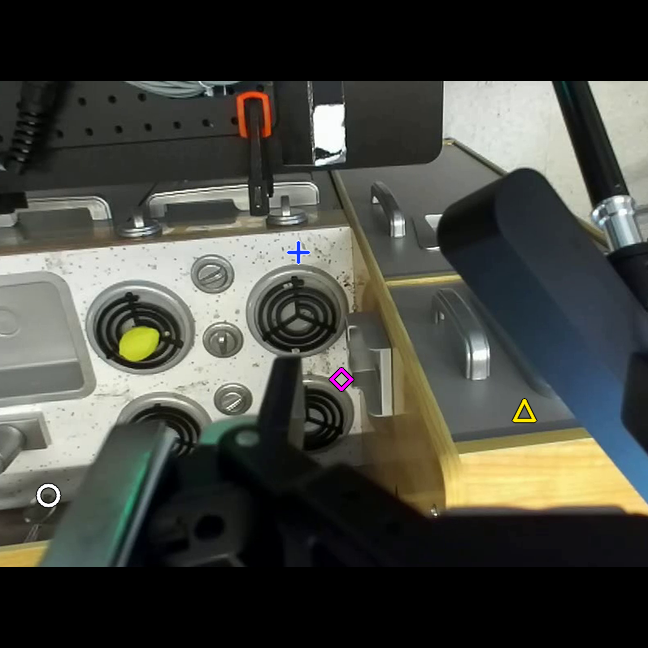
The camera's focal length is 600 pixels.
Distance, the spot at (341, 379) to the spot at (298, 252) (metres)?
approximately 0.194m
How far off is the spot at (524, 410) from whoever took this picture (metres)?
approximately 0.375m
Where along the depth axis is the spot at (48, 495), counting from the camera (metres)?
approximately 0.869m
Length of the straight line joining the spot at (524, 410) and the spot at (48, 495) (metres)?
approximately 0.734m
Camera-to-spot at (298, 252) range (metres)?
approximately 0.745m
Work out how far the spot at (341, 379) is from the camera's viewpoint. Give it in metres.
approximately 0.828m
